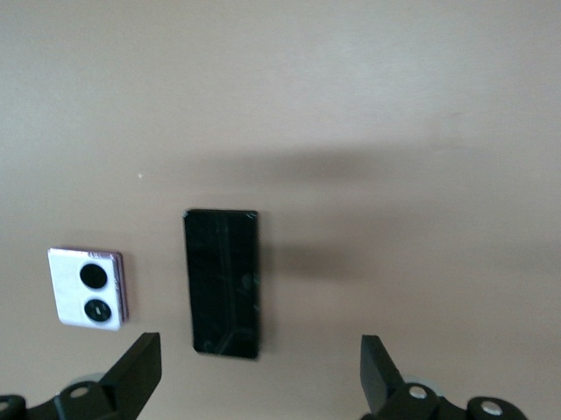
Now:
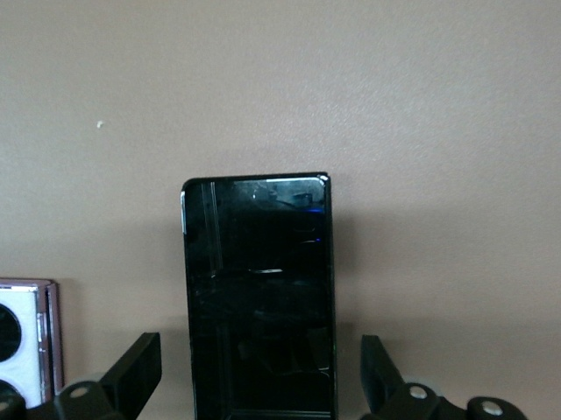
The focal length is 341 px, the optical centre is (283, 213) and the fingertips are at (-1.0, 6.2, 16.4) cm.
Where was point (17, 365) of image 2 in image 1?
[106, 293]
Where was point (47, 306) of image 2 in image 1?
[118, 267]
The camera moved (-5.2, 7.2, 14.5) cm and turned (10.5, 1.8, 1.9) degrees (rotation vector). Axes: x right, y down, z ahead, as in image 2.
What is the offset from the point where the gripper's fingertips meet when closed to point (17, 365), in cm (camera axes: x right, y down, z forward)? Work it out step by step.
Match in image 1: (106, 293)
Lens distortion: small
With the camera's turn undone = (106, 293) rotated by (-10.5, -1.8, -1.9) degrees = (84, 372)
Shift in x = 84 - 17 = 67 px
Pixels from centre = 84 - 283 = -199 px
Depth = (focal length × move right - pixels from centre × move ahead) / shift = (341 × (-5.2) - (-199) × 14.5) / 67 = (-1773.2 - (-2885.5)) / 67 = 1112.3 / 67 = 16.6 cm
Right of the camera = (x - centre x) × depth / focal length = (17 - 283) × 16.6 / 341 = -12.9 cm
Down from the camera = (y - centre y) × depth / focal length = (365 - 213) × 16.6 / 341 = 7.4 cm
From the fingertips = (right, down, depth) - fingertips = (-12.9, 7.4, 16.6) - (-1.0, 6.2, 16.4) = (-11.9, 1.2, 0.2) cm
Between the fingers? no
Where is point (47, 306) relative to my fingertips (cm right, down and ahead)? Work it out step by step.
Match in image 1: (118, 267)
Lens distortion: small
With the camera's turn undone = (118, 267) rotated by (-10.5, -1.8, -1.9) degrees = (99, 341)
Shift in x = 99 - 47 = 52 px
Pixels from centre = 99 - 283 = -184 px
Depth = (focal length × move right - pixels from centre × move ahead) / shift = (341 × (-5.2) - (-184) × 14.5) / 52 = (-1773.2 - (-2668)) / 52 = 894.8 / 52 = 17.2 cm
Right of the camera ≈ -12.0 cm
Down from the camera ≈ 4.8 cm
From the fingertips = (right, down, depth) - fingertips = (-12.0, 4.8, 17.2) - (-1.0, 6.2, 16.4) = (-11.0, -1.4, 0.8) cm
Between the fingers? no
